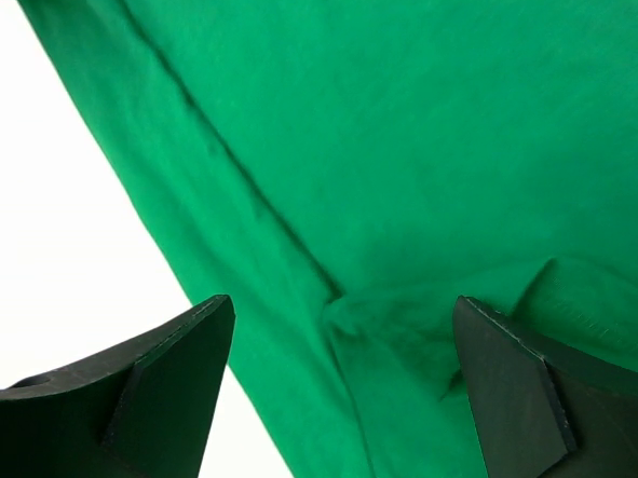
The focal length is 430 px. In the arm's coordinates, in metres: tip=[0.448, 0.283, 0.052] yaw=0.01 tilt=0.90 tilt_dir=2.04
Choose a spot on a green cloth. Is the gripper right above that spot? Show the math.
Green cloth: at (343, 160)
Where the gripper would land: (390, 286)
Error right in the picture ≈ -0.022 m
Error up in the picture ≈ 0.056 m
Picture right, in the arm's axes = (cos(yaw), sin(yaw)) = (cos(0.01), sin(0.01)) = (1.000, 0.010)
Picture up, in the arm's axes = (-sin(yaw), cos(yaw)) = (-0.010, 1.000)
Move = error right × picture right + error up × picture up = -0.022 × (1.000, 0.010) + 0.056 × (-0.010, 1.000) = (-0.023, 0.056) m
Goal = tip + move = (0.448, 0.283) + (-0.023, 0.056) = (0.425, 0.339) m
Distance to move = √((-0.023)² + 0.056²) = 0.061 m
Lined up (within 0.02 m)? 0.061 ≥ 0.02, so no
